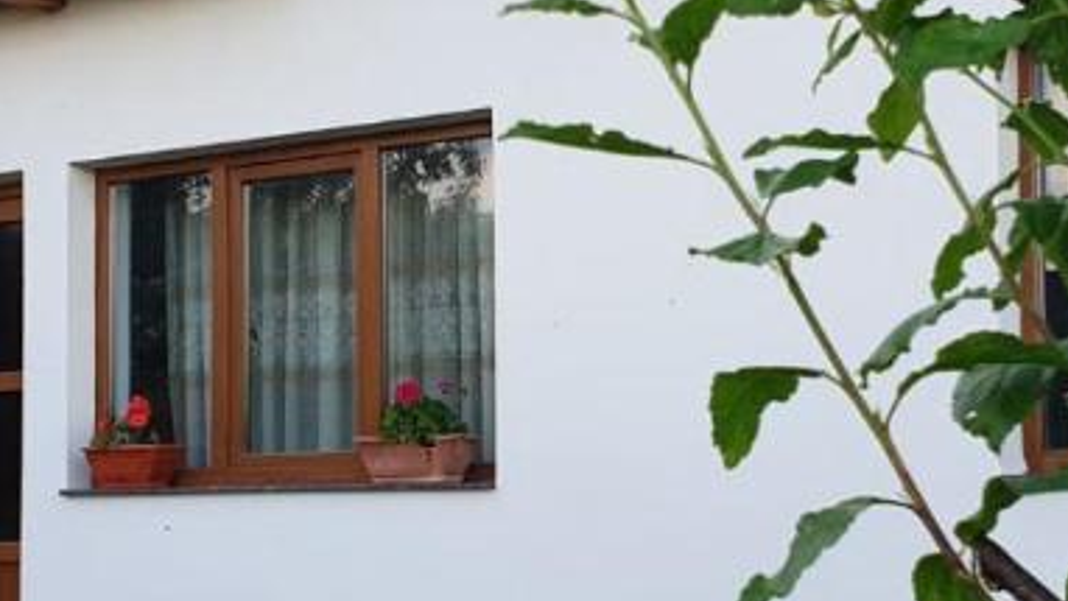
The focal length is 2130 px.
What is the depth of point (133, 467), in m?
7.71
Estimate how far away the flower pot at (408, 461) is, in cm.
695.7
